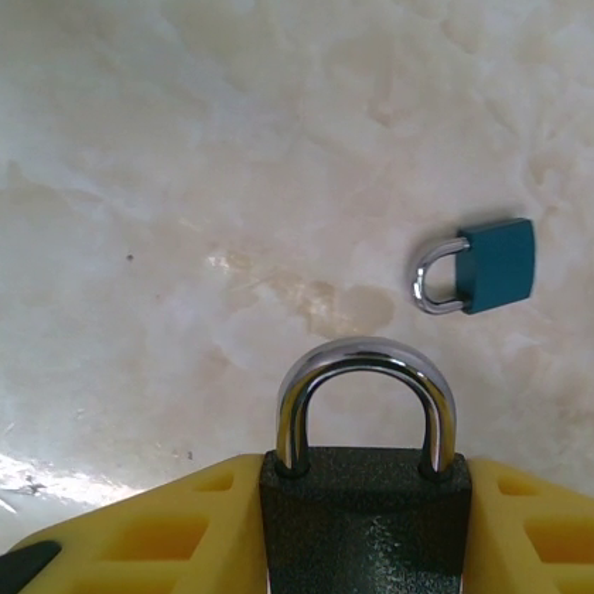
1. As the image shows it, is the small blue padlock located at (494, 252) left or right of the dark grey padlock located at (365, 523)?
right
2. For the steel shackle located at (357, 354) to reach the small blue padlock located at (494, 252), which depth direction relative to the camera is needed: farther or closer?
farther
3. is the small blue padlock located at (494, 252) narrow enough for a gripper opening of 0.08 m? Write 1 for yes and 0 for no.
1
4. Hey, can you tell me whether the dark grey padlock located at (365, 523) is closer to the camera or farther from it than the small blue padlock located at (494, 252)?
closer
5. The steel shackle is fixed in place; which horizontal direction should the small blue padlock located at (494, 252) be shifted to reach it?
left
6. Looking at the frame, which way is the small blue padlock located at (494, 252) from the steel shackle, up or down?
up
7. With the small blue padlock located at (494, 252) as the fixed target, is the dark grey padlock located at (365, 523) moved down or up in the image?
up
